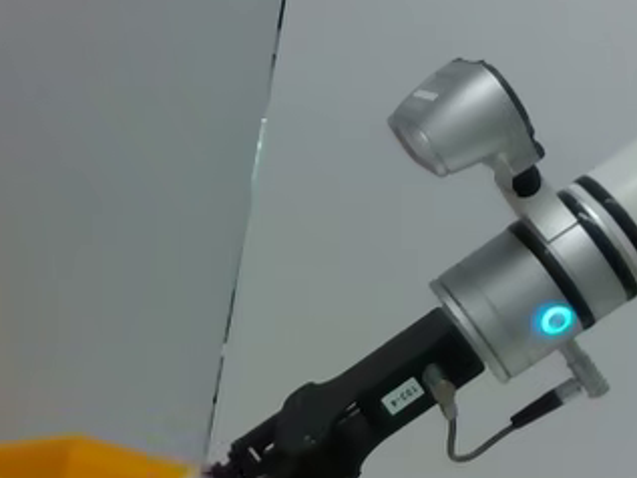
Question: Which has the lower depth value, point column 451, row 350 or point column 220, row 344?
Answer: Point column 451, row 350.

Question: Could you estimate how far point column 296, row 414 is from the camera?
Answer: Roughly 0.586m.

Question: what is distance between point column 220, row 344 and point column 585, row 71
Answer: Roughly 0.349m.

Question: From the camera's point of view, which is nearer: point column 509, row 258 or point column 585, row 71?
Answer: Point column 509, row 258.

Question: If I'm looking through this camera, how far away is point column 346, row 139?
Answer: Roughly 0.982m.

